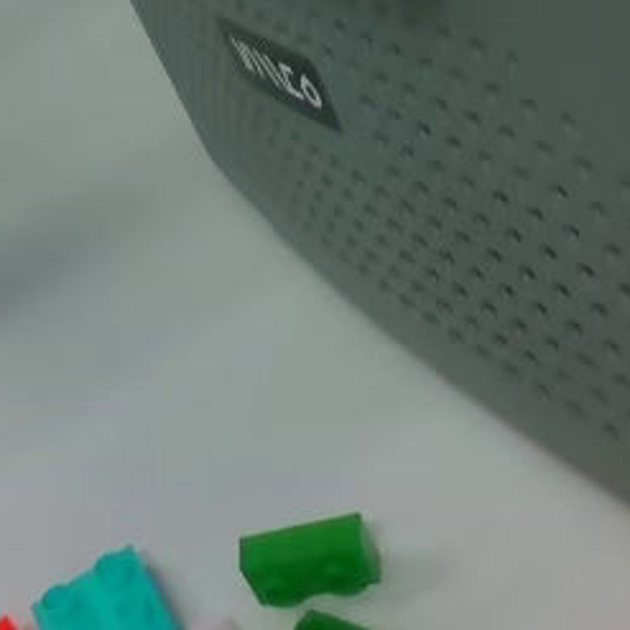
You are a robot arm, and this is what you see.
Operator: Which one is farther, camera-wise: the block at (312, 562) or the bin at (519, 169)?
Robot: the block
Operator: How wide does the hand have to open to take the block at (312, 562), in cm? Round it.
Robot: about 2 cm
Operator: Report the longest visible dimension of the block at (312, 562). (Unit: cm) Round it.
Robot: about 3 cm
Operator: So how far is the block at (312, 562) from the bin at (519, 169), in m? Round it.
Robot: about 0.13 m
